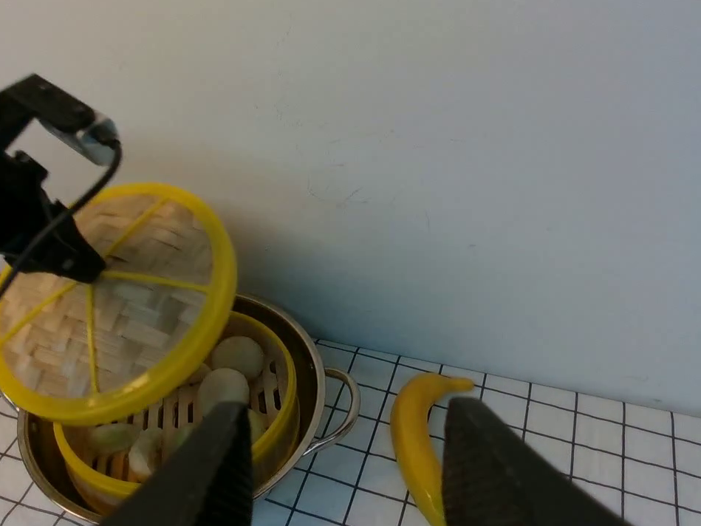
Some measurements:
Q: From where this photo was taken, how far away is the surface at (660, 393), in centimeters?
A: 70.0
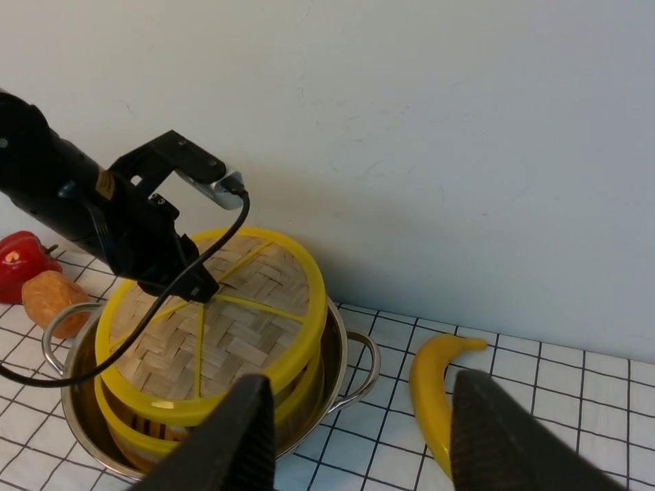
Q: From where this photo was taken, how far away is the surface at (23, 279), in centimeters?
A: 77.5
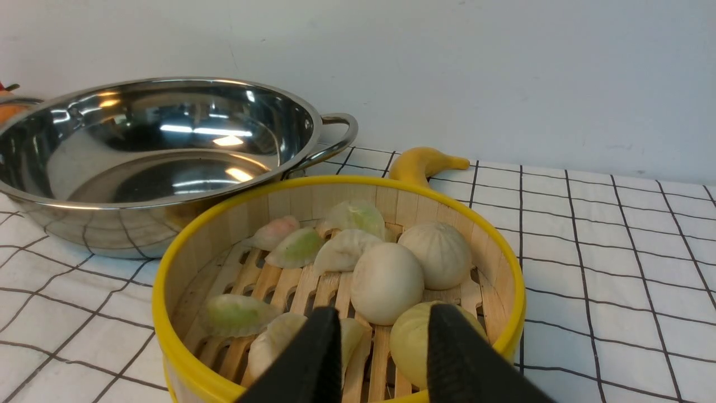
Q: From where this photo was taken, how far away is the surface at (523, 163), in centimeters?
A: 57.7
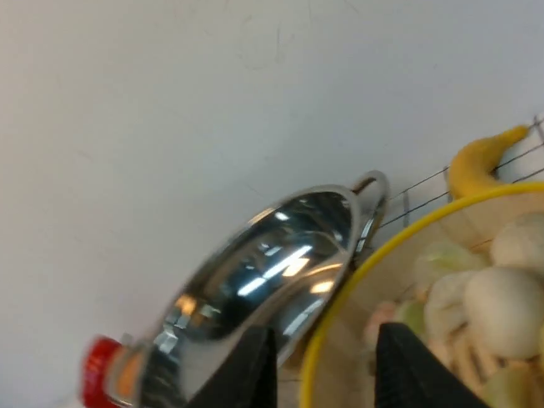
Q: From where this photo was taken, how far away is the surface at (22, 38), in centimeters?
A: 61.3
